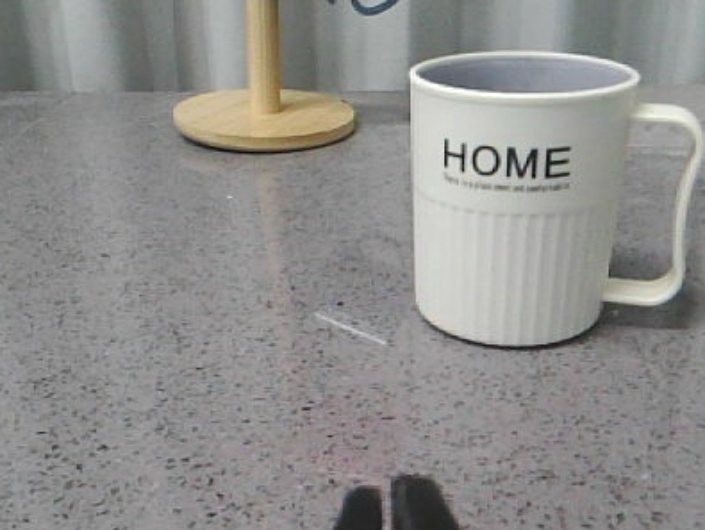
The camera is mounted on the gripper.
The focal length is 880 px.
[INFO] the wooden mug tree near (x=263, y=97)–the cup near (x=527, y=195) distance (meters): 0.347
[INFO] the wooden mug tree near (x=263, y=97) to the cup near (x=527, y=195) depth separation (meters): 0.312
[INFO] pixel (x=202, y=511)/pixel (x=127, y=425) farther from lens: pixel (x=127, y=425)
